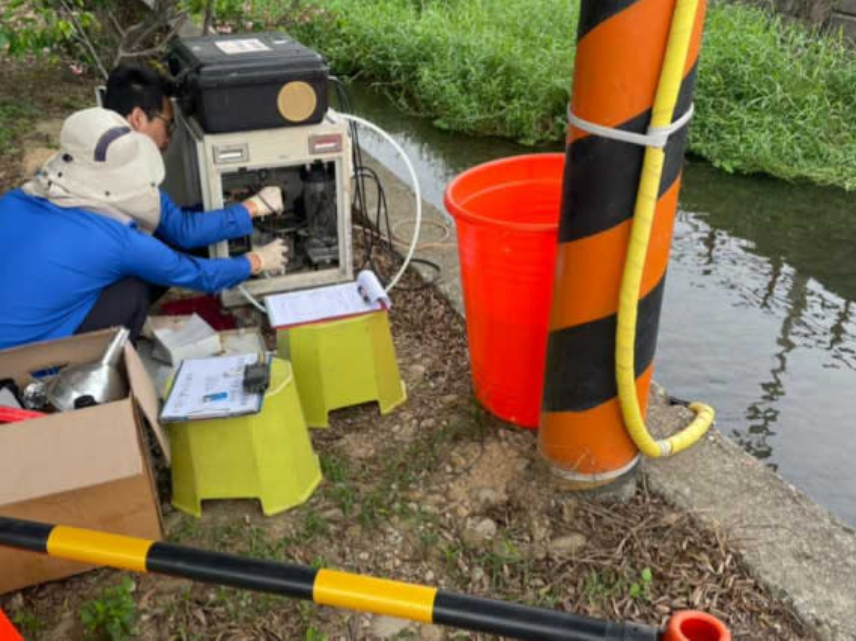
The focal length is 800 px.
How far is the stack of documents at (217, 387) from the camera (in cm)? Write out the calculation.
Edges: (163, 403), (263, 394)
True size parallel to the image plane ≈ 30.3 cm
Apparent size = √((263 − 163)² + (403 − 394)²) = 100 px
Depth = focal length × true size ÷ apparent size = 800 × 30.3 ÷ 100 = 242.4 cm
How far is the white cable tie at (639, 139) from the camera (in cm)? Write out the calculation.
Edges: (566, 118), (693, 116)
True size parallel to the image plane ≈ 29.0 cm
Apparent size = √((693 − 566)² + (118 − 116)²) = 127 px
Depth = focal length × true size ÷ apparent size = 800 × 29.0 ÷ 127 = 182.7 cm
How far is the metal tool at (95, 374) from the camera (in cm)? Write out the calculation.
Edges: (47, 401), (129, 340)
True size parallel to the image plane ≈ 29.8 cm
Apparent size = √((129 − 47)² + (401 − 340)²) = 102 px
Depth = focal length × true size ÷ apparent size = 800 × 29.8 ÷ 102 = 233.7 cm
